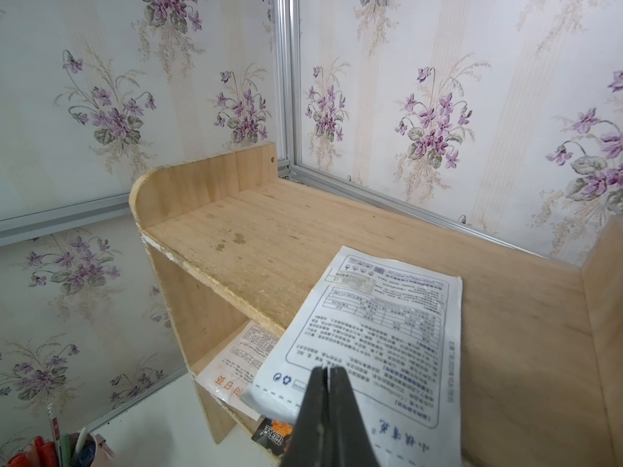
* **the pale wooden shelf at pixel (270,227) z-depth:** 29 centimeters
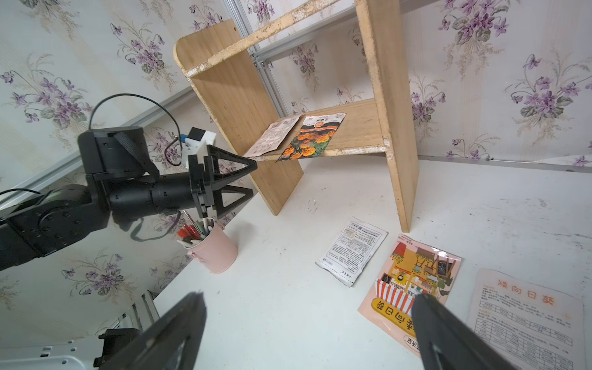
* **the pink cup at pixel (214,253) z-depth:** 58 centimeters
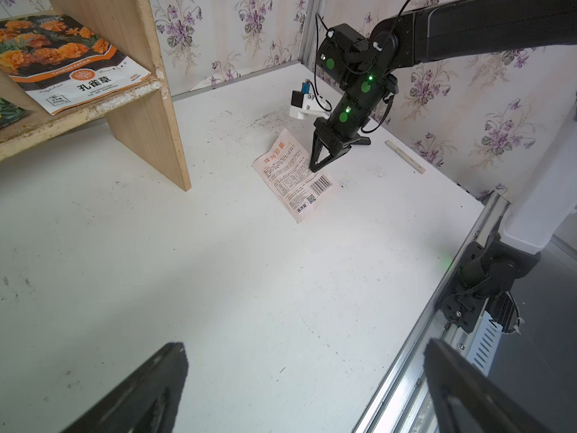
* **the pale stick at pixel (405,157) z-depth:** 66 centimeters
